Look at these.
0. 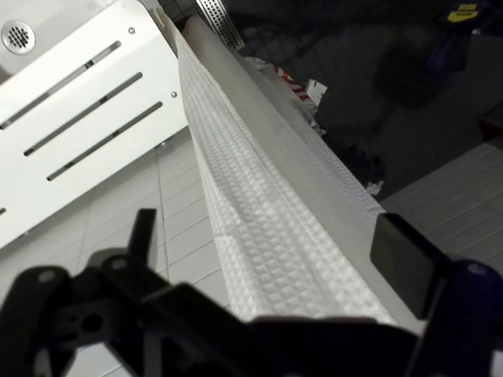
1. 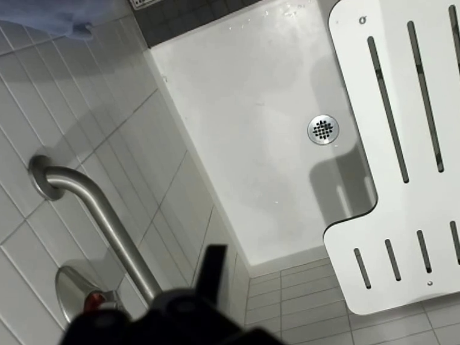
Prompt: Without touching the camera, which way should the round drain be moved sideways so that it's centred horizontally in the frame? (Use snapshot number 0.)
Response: right

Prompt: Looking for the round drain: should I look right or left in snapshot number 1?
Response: right

